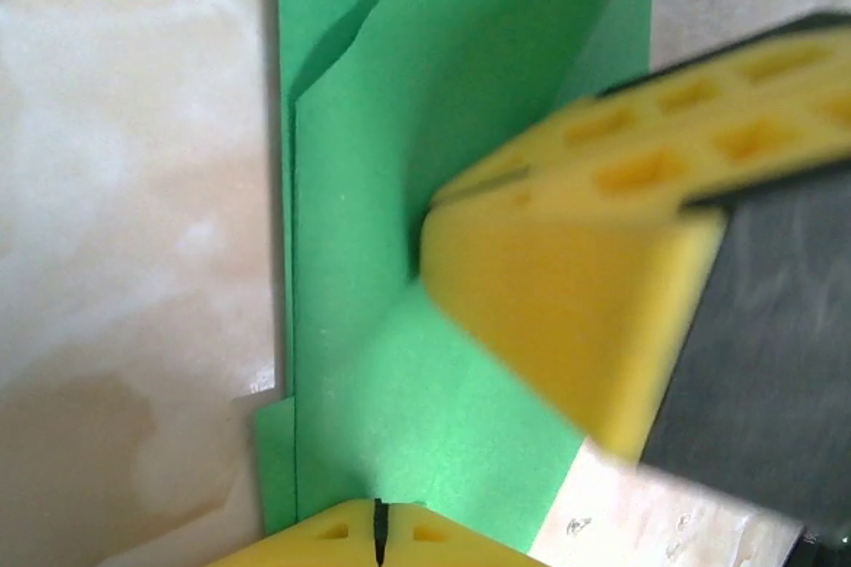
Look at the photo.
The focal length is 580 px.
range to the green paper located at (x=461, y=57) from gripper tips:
8 cm.
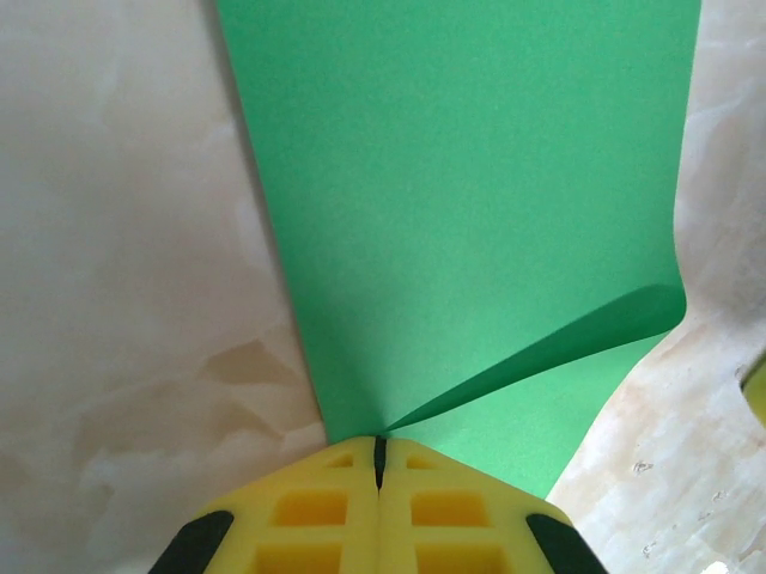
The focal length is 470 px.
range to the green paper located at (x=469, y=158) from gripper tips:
6 cm.
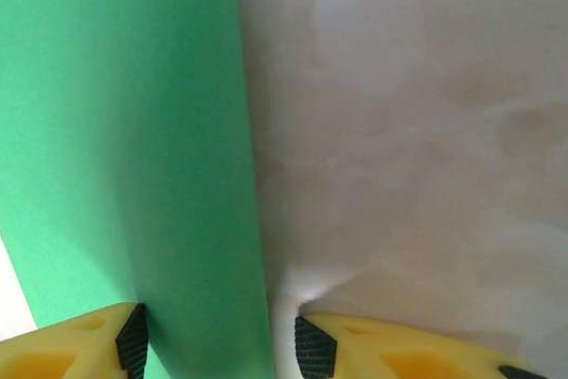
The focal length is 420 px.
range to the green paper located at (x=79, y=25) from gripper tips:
7 cm.
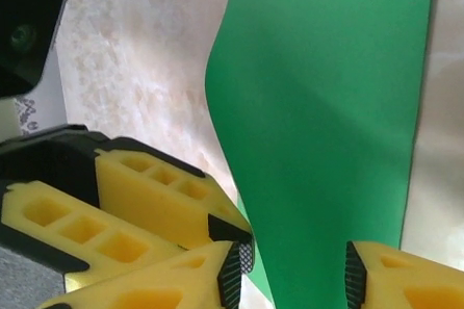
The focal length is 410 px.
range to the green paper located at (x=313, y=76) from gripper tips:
7 cm.
